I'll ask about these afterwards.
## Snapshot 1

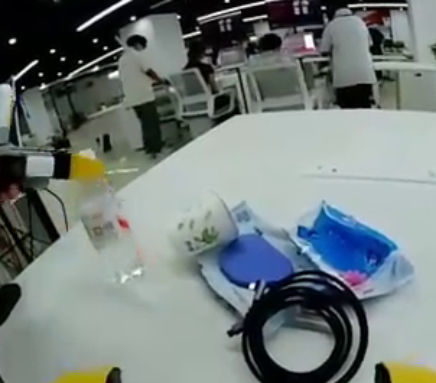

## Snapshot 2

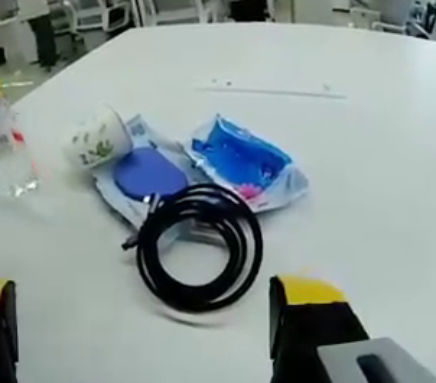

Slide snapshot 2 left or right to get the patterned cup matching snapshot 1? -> Right.
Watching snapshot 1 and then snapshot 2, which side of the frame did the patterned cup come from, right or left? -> Right.
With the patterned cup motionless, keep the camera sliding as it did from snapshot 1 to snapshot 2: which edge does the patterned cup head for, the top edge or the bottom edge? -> The top edge.
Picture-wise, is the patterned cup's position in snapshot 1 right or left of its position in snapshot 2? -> Right.
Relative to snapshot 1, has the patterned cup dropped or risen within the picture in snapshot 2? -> Risen.
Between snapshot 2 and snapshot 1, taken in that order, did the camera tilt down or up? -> Up.
